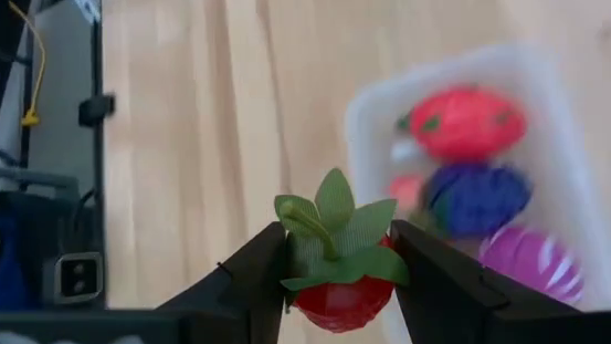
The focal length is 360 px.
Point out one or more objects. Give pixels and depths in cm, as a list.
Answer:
- red strawberry-like fruit [337,296]: 8.9 cm
- green leaves [336,235]: 9.2 cm

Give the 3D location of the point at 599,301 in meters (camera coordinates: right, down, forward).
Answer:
(0.177, 0.078, 0.213)

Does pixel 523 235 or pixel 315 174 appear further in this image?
pixel 315 174

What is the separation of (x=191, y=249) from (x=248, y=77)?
0.173 metres

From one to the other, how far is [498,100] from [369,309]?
179 millimetres

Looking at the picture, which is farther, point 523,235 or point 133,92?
point 133,92

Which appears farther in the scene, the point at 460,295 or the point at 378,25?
the point at 378,25

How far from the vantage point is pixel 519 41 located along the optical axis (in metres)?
0.251

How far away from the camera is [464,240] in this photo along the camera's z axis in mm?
219

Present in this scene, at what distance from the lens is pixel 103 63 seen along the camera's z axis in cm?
43.4

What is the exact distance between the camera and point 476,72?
8.71 inches

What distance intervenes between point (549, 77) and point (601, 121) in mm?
42

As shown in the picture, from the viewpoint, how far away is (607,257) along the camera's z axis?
21.5cm

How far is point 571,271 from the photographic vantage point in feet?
0.616

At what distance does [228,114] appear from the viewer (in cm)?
34.4

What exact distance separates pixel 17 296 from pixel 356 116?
102.0 centimetres

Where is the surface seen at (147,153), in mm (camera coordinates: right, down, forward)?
(-170, -20, 381)

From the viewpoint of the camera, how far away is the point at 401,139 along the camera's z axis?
0.274 metres
